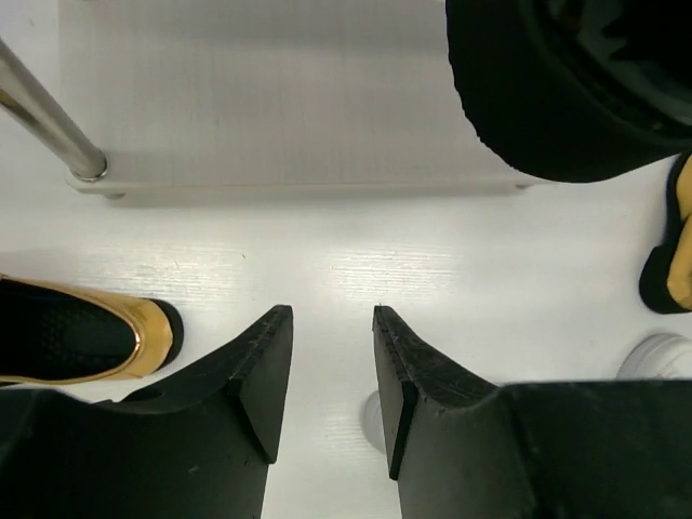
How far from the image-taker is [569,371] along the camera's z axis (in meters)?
0.512

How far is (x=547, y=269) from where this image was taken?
0.518 metres

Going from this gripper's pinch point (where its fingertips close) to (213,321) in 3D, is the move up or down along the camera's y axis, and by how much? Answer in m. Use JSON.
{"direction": "down", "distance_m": 0.039}

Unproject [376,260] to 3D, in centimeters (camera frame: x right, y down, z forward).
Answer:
(3.0, -0.6, 46.5)

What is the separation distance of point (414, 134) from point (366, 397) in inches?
10.84

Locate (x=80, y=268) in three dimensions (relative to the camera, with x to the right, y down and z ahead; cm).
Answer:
(-25.1, 0.3, 39.2)

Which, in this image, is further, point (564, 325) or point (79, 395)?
point (564, 325)

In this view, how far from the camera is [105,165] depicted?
1.129 ft

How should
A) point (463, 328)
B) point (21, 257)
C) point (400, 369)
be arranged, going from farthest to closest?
point (463, 328) → point (21, 257) → point (400, 369)

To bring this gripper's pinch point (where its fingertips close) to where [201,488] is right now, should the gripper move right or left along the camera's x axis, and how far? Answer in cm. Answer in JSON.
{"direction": "left", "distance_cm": 1.7}

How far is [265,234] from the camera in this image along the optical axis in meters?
0.438

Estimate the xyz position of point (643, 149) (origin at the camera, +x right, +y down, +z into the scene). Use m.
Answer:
(0.065, -0.026, 0.093)

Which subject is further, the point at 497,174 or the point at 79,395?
the point at 497,174

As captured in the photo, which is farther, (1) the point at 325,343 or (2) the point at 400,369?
(1) the point at 325,343

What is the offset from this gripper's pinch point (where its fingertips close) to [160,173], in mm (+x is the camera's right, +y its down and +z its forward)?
(-154, -94, 208)

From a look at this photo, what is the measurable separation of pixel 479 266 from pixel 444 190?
0.097 metres

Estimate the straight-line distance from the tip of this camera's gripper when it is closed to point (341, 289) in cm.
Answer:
30.3

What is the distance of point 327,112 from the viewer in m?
0.399

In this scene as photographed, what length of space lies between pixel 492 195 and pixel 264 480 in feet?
1.545

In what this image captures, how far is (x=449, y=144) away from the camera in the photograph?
42.9cm

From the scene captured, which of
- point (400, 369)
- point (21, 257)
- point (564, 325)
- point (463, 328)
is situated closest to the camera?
point (400, 369)

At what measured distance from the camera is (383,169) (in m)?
0.408

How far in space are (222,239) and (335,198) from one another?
12.7 cm

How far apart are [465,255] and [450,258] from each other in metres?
0.020

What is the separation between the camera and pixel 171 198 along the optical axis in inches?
16.46

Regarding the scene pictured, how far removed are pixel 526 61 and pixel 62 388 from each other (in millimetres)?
442

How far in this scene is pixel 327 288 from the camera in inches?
17.66
